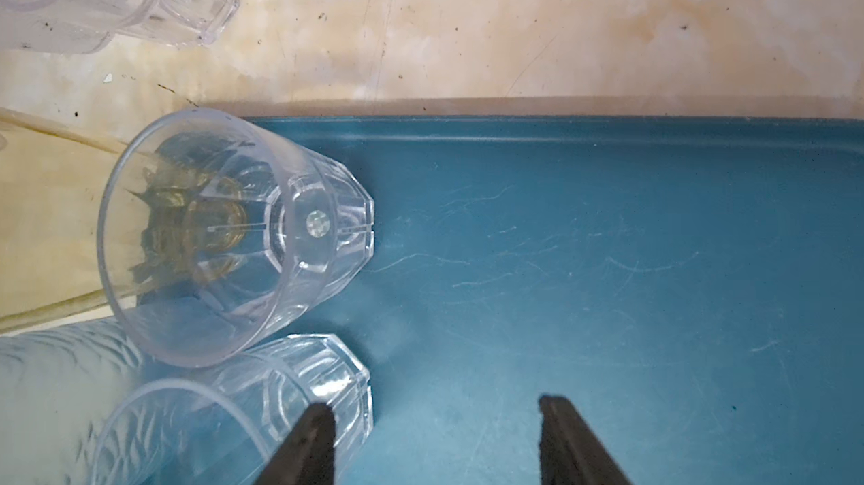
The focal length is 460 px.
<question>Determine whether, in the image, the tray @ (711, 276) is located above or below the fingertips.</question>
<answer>Above</answer>
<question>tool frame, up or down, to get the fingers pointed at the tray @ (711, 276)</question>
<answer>Down</answer>
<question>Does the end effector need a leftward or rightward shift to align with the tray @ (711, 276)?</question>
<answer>Right</answer>
